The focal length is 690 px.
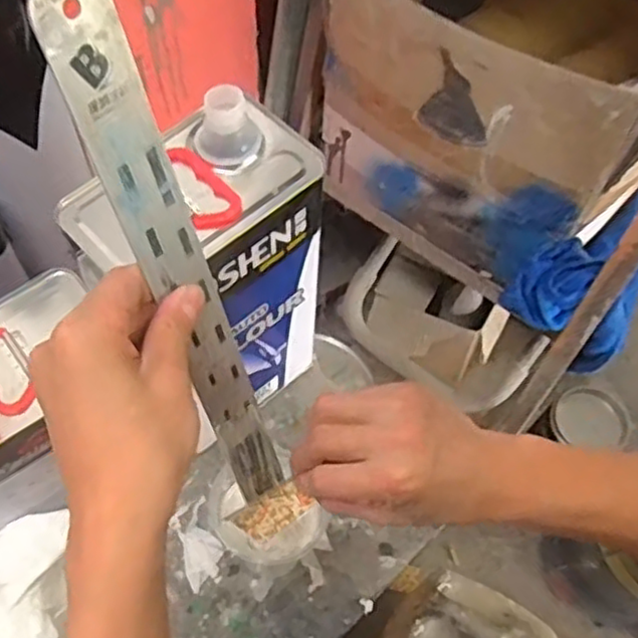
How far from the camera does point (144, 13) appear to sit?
726mm

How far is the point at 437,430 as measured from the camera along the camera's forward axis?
1.291 feet

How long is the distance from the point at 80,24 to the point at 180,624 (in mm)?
481

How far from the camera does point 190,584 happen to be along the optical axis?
584mm

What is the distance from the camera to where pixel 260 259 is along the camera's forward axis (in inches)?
19.60

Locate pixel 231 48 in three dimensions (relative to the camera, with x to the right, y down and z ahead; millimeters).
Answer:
(-107, -308, 868)

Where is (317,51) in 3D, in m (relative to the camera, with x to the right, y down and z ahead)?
(-0.008, -0.316, 0.917)

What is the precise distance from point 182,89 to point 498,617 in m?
0.896

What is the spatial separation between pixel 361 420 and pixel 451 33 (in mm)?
465

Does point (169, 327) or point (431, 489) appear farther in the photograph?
point (431, 489)

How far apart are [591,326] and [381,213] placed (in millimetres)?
308

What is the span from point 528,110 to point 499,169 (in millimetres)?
78

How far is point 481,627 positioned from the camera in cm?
102.1

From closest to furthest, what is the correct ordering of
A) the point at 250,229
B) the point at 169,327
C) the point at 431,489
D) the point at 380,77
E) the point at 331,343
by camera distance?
the point at 169,327
the point at 431,489
the point at 250,229
the point at 380,77
the point at 331,343

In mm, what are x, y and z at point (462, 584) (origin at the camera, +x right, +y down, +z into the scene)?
(233, 435, 1112)

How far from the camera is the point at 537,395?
99.1 centimetres

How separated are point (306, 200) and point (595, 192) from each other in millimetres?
396

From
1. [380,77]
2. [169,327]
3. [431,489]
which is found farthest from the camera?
[380,77]

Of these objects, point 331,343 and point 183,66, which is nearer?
point 183,66

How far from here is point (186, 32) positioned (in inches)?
31.21

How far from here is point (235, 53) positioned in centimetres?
87.9

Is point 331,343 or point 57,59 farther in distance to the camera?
point 331,343

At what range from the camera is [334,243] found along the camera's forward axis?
4.532 feet
